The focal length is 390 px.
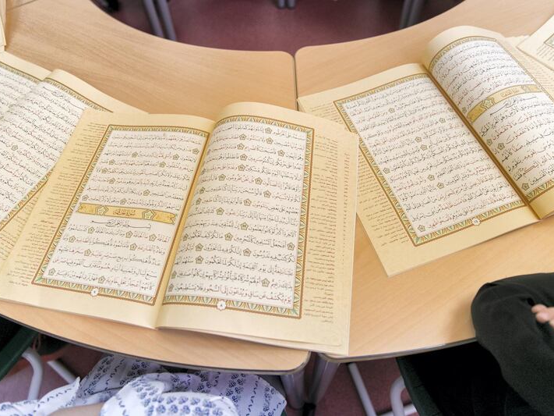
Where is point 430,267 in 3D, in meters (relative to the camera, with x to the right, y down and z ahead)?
(0.22, 0.09, 0.57)

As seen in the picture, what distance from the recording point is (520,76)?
0.69m

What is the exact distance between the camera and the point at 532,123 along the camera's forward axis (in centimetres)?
63

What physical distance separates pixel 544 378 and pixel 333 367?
0.46 metres

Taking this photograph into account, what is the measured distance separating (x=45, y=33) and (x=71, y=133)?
341 millimetres

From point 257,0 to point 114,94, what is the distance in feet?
5.31

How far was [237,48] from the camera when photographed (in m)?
1.89

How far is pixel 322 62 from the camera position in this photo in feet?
2.70

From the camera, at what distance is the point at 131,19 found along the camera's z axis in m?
2.05

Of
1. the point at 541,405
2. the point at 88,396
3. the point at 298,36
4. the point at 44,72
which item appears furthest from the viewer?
the point at 298,36

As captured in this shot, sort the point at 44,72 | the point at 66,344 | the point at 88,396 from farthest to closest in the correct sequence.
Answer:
the point at 66,344 → the point at 44,72 → the point at 88,396

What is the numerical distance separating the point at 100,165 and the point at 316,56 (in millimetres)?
488

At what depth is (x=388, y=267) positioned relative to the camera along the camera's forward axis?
57 cm

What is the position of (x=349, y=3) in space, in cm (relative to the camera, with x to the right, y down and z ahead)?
(38, -108, 207)

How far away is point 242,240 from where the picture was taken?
55cm

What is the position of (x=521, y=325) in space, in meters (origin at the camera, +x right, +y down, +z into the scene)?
(0.31, 0.15, 0.49)

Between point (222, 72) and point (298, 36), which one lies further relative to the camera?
point (298, 36)

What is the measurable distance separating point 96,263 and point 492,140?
0.66 meters

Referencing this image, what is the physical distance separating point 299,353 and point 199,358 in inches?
5.2

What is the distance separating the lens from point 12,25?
893 mm

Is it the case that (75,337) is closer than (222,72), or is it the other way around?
(75,337)

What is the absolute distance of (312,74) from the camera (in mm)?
804
